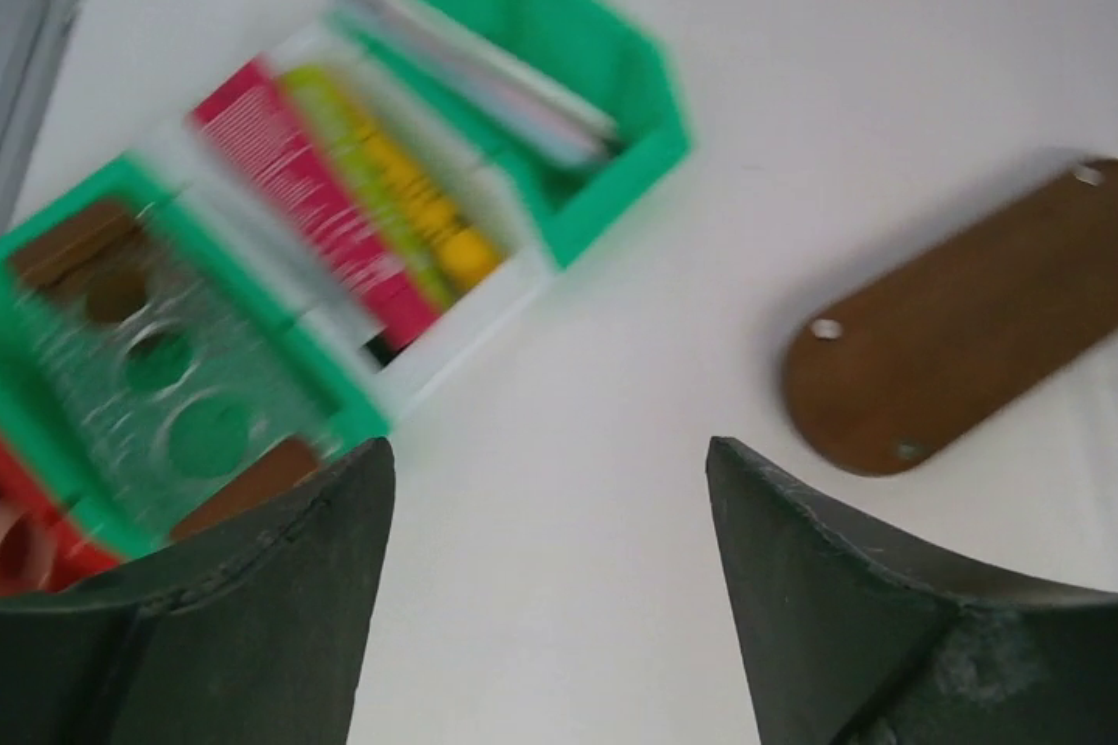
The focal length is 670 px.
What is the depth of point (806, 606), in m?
0.092
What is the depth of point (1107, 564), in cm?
37.2
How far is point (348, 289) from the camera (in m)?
0.325
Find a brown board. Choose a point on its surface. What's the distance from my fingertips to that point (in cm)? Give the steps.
Where the fingertips would meet: at (550, 454), depth ≈ 14.9 cm
Brown board: at (923, 353), depth ≈ 37.5 cm
Ahead = object depth − fingertip depth = 37.5 − 14.9 = 22.6 cm
Right of the fingertips ≈ 20.8 cm
Down from the fingertips ≈ -3.0 cm
Distance = √(ahead² + right² + down²) = √(22.6² + 20.8² + (-3.0)²) = 30.9 cm
